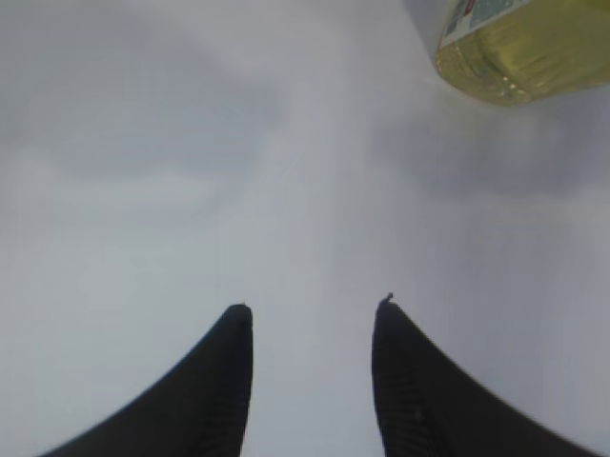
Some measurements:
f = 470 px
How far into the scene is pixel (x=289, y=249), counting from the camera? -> 269 millimeters
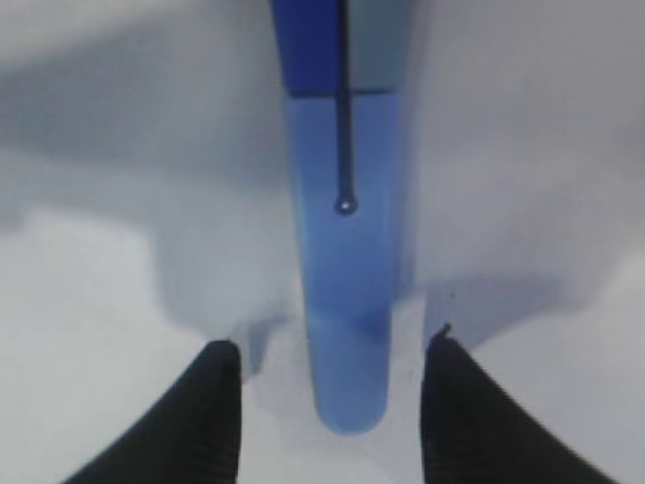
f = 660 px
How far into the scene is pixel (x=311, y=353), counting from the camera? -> 127 millimeters
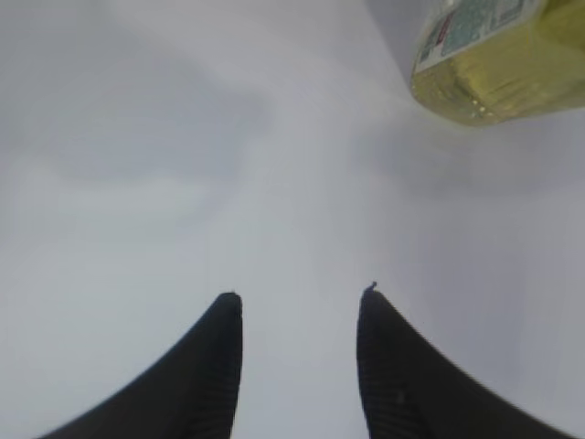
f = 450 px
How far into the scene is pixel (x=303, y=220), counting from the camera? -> 273 millimeters
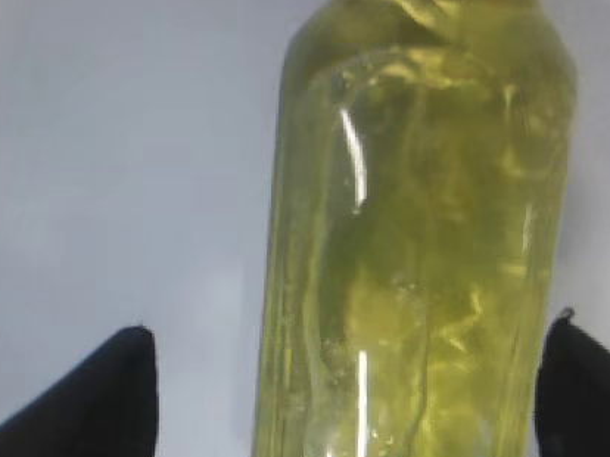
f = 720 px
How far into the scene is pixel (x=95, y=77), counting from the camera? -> 213 millimeters
